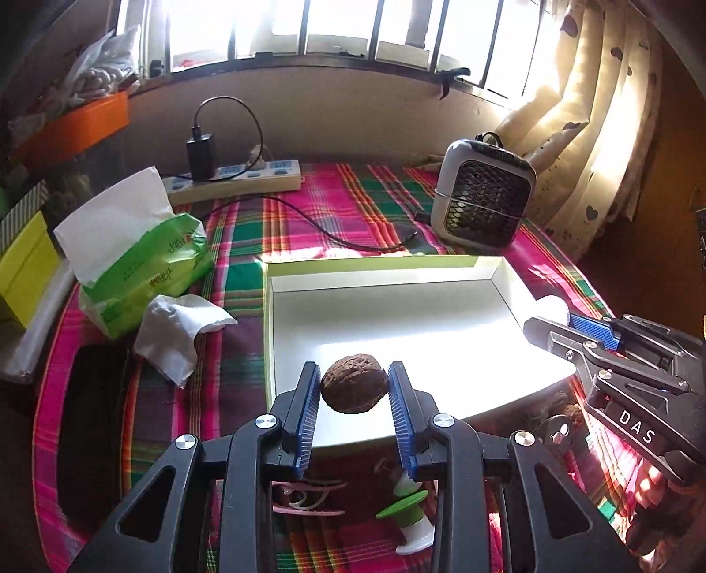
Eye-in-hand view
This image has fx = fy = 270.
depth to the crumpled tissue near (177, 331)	6.6 inches
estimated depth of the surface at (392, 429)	6.6 inches
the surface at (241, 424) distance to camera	6.2 inches
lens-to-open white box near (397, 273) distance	9.8 inches
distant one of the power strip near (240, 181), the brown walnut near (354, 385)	the power strip
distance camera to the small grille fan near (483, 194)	10.4 inches
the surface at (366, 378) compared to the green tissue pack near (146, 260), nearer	the surface at (366, 378)
